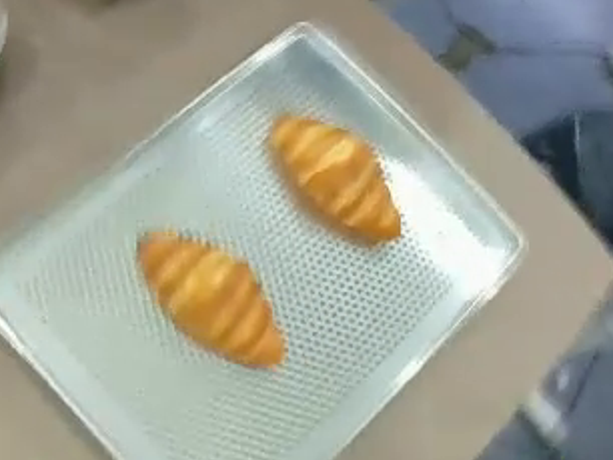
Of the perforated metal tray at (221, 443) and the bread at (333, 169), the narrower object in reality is the bread.
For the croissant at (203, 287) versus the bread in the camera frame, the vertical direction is down.
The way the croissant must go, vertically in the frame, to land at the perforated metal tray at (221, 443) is down.
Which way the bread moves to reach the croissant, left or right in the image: left.
